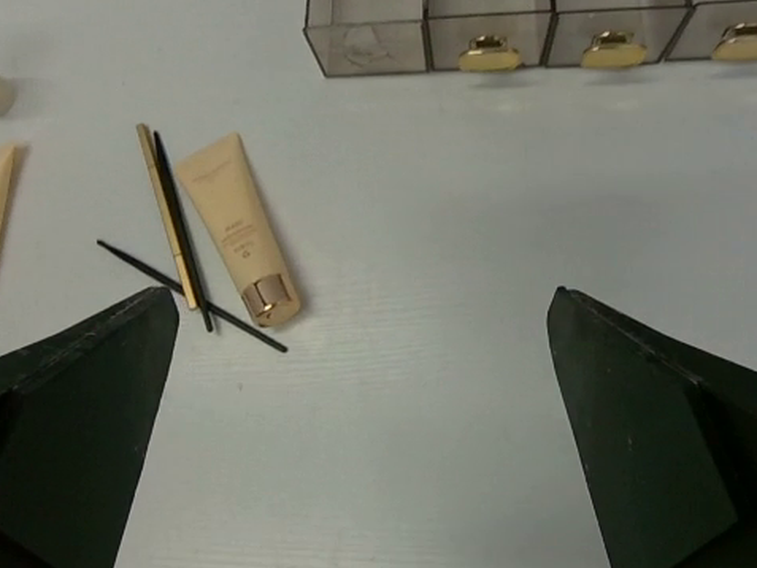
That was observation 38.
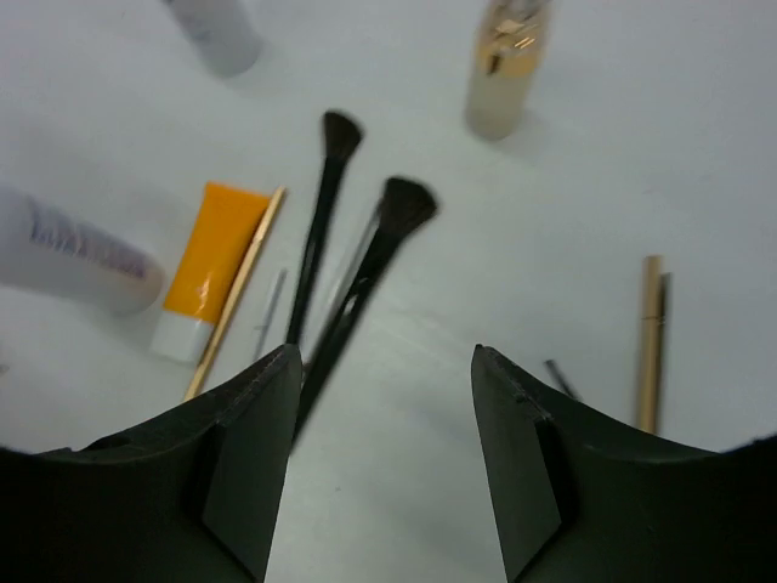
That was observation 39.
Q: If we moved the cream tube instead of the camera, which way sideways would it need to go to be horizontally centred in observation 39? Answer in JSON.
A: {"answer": "right"}
